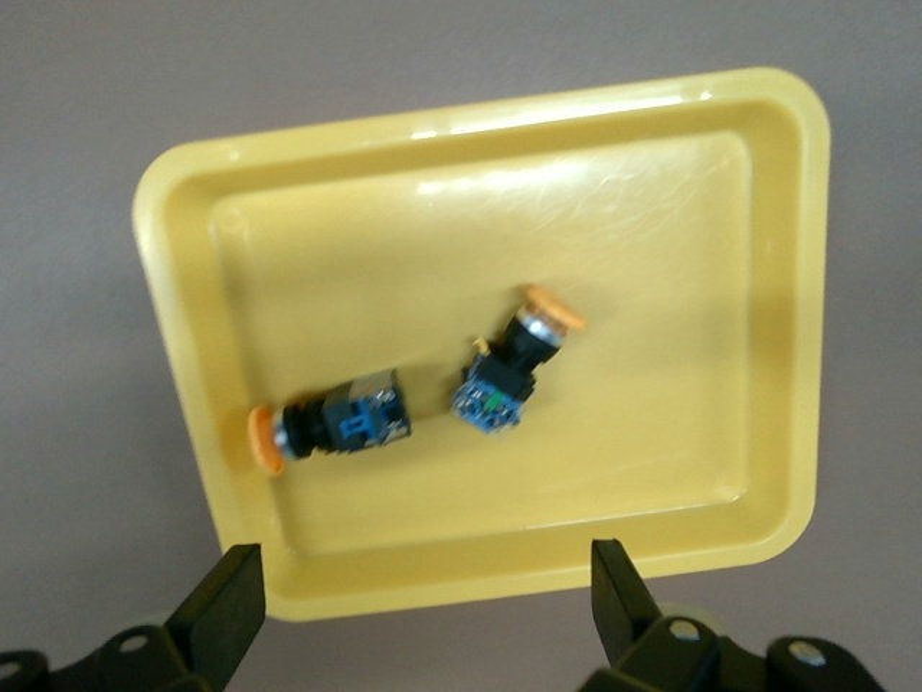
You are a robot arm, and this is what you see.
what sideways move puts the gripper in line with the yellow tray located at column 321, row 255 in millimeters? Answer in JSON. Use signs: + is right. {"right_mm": -64}
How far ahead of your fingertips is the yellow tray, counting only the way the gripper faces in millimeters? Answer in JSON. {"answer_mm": 145}
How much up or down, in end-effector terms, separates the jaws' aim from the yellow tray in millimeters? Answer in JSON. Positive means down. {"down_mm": -93}
